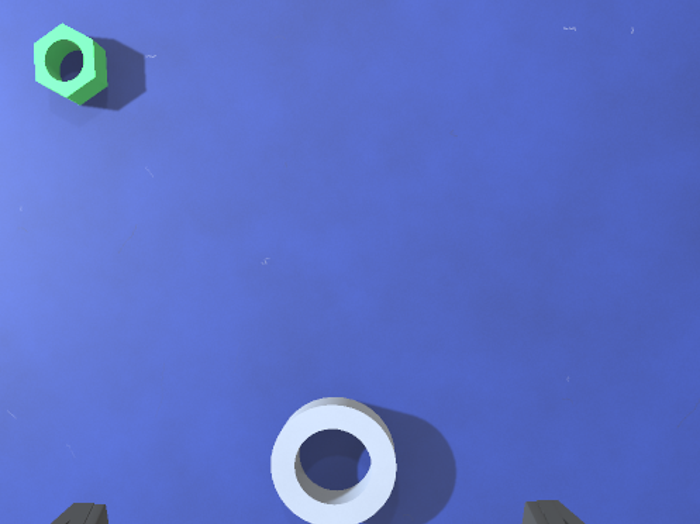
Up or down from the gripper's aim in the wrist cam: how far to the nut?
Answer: 86mm up.
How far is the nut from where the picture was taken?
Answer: 287mm.
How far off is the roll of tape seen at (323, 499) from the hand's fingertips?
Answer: 156mm.
